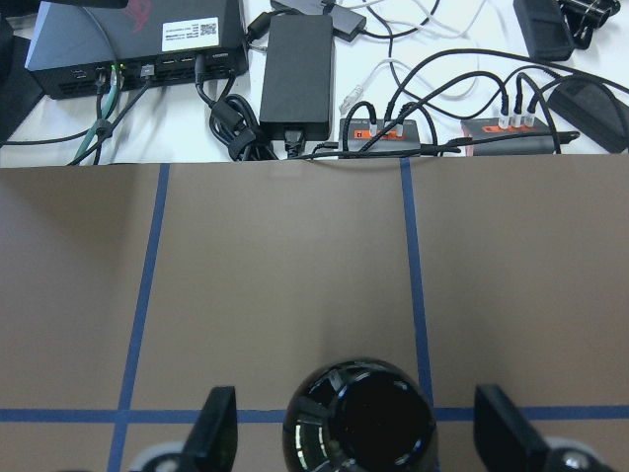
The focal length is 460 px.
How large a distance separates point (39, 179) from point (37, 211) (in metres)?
0.038

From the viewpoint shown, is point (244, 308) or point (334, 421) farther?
point (244, 308)

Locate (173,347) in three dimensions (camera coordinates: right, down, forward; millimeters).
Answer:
(-119, 94, 387)

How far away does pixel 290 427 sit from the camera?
0.201m

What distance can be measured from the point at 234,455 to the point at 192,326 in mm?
260

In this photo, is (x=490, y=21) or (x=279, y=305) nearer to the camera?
(x=279, y=305)

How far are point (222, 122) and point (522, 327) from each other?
1.256 ft

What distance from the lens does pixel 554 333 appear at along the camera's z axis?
14.87 inches

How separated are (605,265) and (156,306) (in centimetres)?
39.8

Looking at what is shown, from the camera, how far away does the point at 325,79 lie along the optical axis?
0.554 metres

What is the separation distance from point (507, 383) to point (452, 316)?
0.066m

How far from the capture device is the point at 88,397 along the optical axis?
0.372 metres

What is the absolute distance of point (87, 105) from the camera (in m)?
0.592

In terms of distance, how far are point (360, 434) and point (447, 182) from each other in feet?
1.190

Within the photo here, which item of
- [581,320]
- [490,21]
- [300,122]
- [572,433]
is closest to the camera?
[572,433]

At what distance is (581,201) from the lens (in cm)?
42.8

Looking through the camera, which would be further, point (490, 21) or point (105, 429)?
point (490, 21)

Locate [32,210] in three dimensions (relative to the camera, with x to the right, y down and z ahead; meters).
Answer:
(-0.277, -0.025, 0.450)

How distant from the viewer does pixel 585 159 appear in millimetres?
448

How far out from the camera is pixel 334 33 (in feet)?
2.035

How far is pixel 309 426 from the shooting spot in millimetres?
189

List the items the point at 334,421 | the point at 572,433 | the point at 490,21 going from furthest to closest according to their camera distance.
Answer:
the point at 490,21, the point at 572,433, the point at 334,421

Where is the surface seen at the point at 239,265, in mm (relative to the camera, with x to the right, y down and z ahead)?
(-68, 26, 416)
